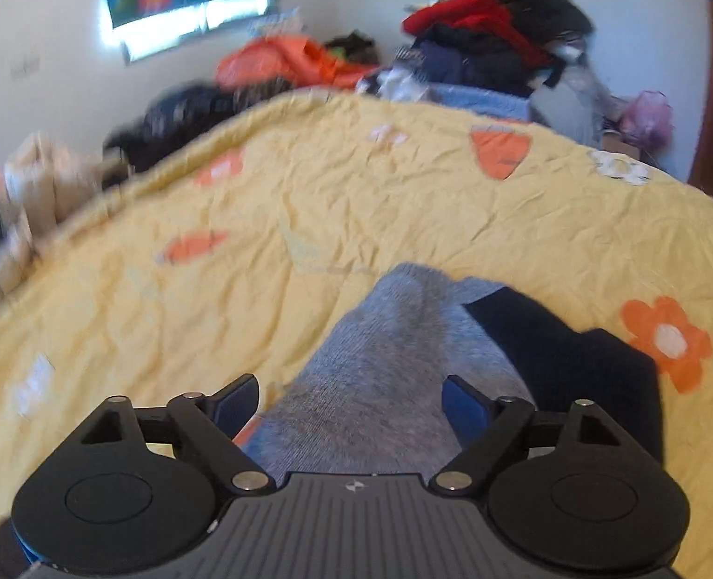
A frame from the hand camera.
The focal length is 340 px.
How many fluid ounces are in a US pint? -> There are 16 fluid ounces in a US pint.
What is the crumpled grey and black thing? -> It looks like a piece of clothing.
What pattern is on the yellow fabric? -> It has orange and white flowers on it.
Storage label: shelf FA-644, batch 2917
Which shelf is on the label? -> The label says shelf FA-644.
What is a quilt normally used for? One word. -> Warmth
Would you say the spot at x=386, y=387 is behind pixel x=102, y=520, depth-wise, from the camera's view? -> yes
